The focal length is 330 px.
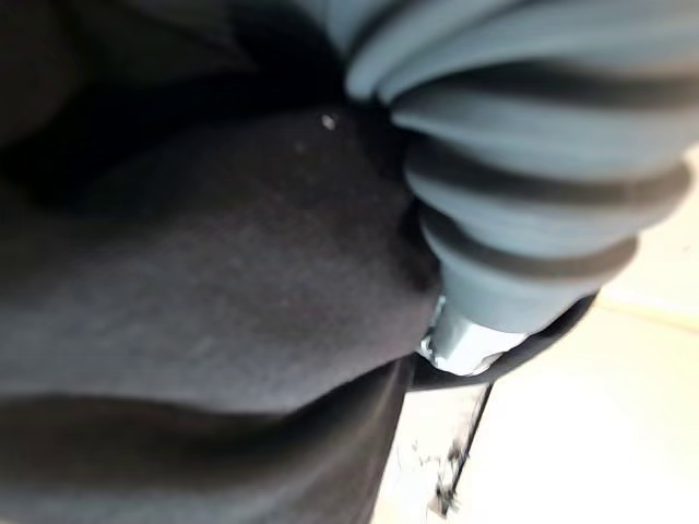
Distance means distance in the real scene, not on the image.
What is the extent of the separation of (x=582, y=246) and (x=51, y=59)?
0.351 feet

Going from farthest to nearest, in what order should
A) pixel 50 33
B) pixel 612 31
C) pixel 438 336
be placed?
pixel 438 336
pixel 50 33
pixel 612 31

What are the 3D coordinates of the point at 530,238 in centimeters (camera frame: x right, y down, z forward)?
(3.2, -0.6, 6.2)

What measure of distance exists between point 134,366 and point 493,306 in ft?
0.241

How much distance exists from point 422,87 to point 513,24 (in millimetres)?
18

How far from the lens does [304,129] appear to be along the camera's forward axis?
6.3cm

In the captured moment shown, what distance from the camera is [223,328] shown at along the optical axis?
0.057 meters

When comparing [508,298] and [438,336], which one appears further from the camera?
[438,336]

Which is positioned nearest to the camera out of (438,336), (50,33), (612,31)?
(612,31)

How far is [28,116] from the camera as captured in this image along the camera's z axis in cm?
6.1

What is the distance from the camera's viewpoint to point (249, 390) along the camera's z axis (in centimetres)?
6.2

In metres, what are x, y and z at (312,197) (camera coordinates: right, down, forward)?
(-0.009, -0.014, 0.062)

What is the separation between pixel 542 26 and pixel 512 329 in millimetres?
64

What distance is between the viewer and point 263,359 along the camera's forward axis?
0.199 ft

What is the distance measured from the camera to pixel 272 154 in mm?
60

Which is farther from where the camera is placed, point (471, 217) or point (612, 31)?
point (471, 217)

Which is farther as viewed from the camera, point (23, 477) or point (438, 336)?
point (438, 336)

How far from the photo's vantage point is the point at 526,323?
8.2 cm

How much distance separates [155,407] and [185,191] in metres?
0.037

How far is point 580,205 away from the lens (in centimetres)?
5.6

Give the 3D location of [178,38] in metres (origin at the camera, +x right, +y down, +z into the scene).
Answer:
(-0.038, -0.049, 0.069)

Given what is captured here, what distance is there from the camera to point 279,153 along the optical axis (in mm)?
61

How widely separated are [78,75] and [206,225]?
1.82 inches
